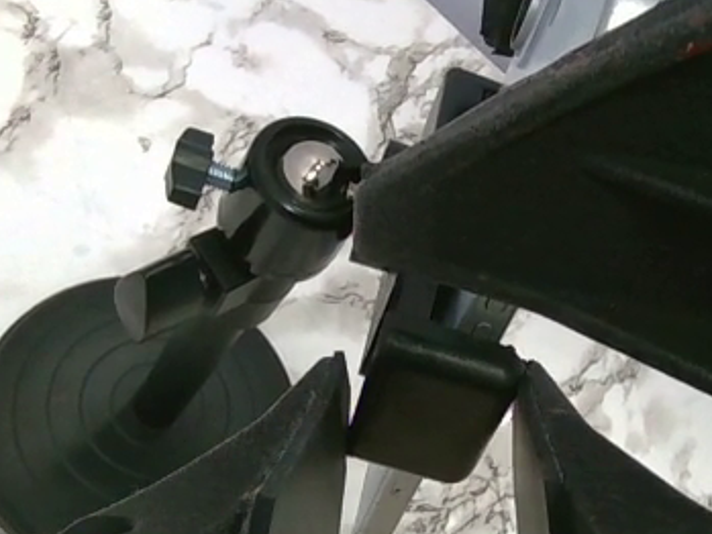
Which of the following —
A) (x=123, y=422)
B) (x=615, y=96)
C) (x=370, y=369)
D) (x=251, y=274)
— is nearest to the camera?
(x=615, y=96)

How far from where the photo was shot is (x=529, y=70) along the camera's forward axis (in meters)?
0.134

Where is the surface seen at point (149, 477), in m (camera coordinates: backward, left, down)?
(-0.289, 0.071, 0.074)

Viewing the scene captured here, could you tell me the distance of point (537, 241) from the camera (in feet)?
0.334

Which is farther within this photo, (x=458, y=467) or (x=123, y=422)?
(x=123, y=422)

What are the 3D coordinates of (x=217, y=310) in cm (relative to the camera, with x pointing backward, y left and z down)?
(-18.1, 3.0, 1.0)

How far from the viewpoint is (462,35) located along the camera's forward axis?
504 mm

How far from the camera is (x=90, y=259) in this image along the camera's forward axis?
0.330 m

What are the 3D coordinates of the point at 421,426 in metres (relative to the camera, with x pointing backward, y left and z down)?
(-0.135, -0.011, 0.027)

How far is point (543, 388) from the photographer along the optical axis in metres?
0.124

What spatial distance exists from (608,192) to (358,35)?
38.8 cm

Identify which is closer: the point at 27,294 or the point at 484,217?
the point at 484,217

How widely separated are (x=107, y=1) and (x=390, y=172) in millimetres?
331

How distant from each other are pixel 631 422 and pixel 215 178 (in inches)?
12.56

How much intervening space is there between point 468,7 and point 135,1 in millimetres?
226

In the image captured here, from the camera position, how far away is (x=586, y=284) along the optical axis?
0.102 meters

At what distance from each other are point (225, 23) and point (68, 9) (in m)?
0.074

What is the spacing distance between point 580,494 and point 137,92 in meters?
0.335

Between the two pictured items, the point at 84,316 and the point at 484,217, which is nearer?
the point at 484,217

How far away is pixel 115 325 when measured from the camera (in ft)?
1.023

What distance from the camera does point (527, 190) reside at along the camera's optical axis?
98 millimetres

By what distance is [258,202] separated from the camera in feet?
0.528

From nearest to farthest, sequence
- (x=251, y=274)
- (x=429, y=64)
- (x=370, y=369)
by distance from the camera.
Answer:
(x=370, y=369) → (x=251, y=274) → (x=429, y=64)
